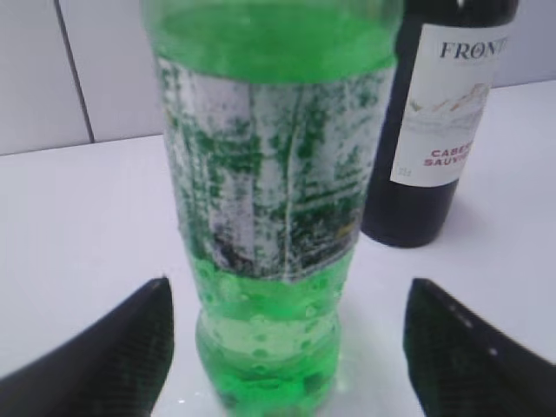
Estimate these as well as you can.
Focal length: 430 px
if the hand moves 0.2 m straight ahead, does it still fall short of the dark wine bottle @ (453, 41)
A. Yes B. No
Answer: B. No
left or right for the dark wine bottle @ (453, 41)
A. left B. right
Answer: B. right
